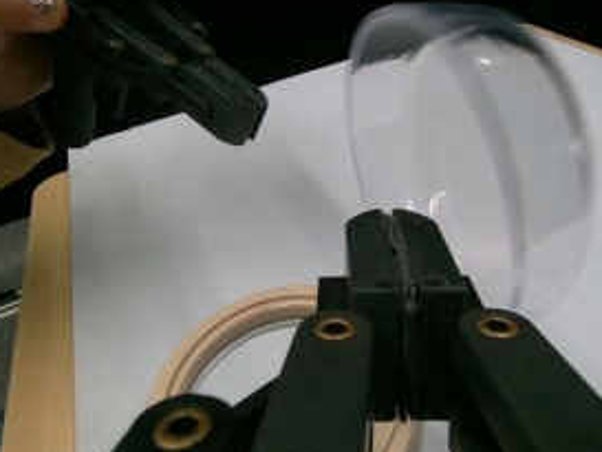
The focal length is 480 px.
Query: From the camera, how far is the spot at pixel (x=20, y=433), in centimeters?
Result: 27.4 cm
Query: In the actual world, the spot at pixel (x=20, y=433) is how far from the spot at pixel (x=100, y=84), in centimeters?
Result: 19.2 cm
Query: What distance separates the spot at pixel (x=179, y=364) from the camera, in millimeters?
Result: 158 mm
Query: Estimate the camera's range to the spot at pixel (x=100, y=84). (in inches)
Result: 10.4 in
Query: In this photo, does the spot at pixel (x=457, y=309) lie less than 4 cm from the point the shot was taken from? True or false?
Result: false
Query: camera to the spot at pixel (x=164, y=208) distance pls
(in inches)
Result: 14.9 in
